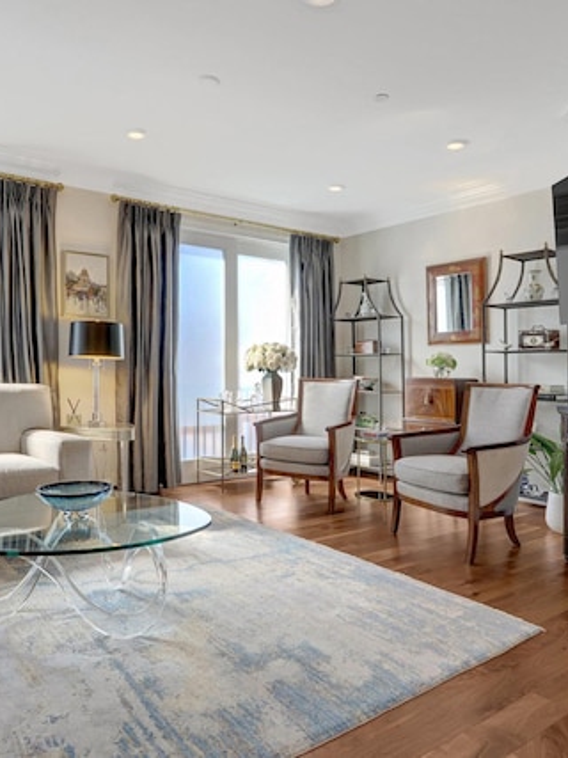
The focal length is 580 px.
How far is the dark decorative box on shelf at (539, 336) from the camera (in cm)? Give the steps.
Edge pixels: (518, 336), (560, 339)
Actual size ~ 31.4 cm
Size in the image = sqrt((560 - 518)**2 + (339 - 336)**2) = 42 px
Depth = focal length * actual size / size in the image = 580 * 31.4 / 42 = 433.6 cm
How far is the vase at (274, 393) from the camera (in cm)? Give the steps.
Edge pixels: (273, 371), (273, 410)
Actual size ~ 35.9 cm
Size in the image = 410 - 371 = 39 px
Depth = focal length * actual size / size in the image = 580 * 35.9 / 39 = 533.9 cm
